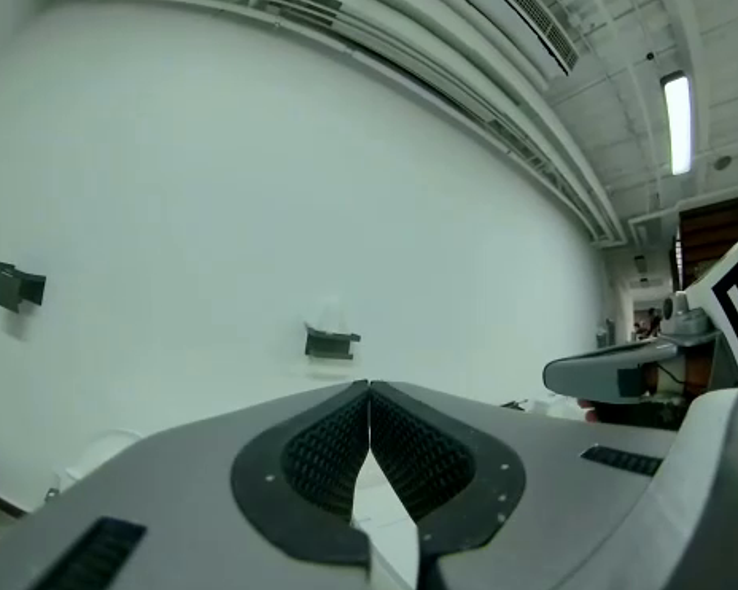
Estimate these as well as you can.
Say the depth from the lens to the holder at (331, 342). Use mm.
around 880 mm
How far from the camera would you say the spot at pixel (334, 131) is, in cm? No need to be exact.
around 94 cm
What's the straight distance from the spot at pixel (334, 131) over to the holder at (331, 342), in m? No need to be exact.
around 0.93 m
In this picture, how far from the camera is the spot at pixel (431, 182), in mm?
around 1217 mm
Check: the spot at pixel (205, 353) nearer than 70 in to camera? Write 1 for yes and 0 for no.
1
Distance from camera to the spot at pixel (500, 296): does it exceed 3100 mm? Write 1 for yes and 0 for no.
0
